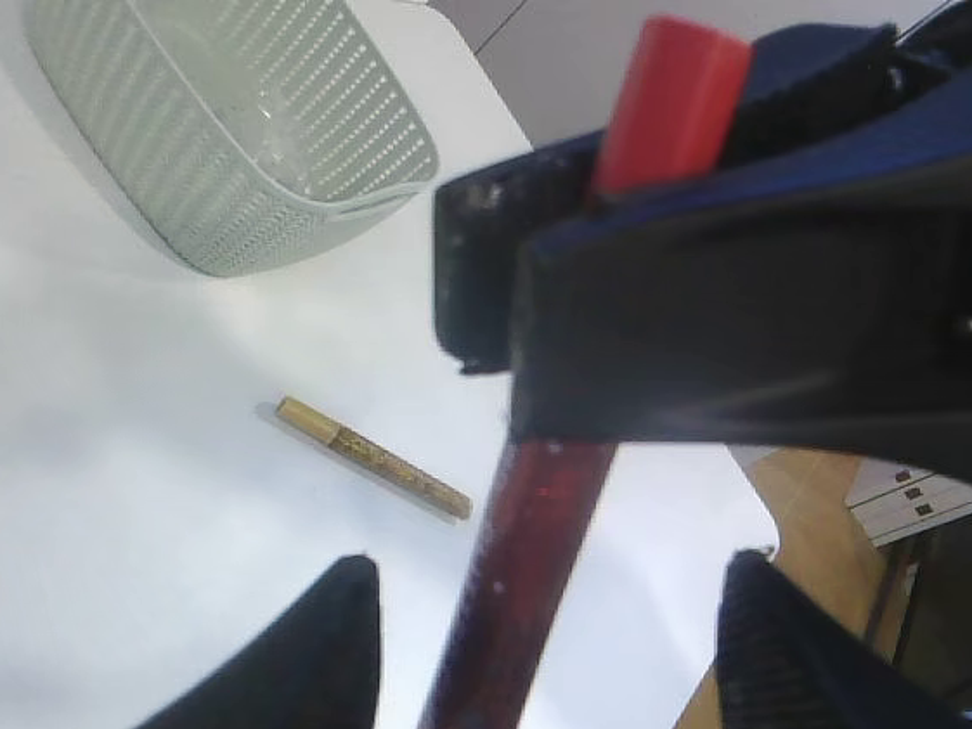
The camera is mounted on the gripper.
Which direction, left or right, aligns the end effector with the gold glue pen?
left
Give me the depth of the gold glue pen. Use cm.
45.4 cm
